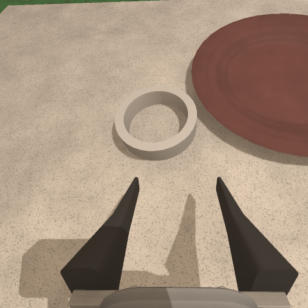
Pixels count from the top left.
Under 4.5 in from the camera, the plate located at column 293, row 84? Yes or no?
No
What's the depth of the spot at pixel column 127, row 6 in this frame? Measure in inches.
The depth is 15.8 in.
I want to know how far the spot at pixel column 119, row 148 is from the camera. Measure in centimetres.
I'd say 23.9 cm.
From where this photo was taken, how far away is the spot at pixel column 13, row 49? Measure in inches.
Estimated at 15.0 in.
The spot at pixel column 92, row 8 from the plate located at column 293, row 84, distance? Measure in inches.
Roughly 16.6 in in a straight line.
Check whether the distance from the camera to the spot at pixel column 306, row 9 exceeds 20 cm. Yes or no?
Yes
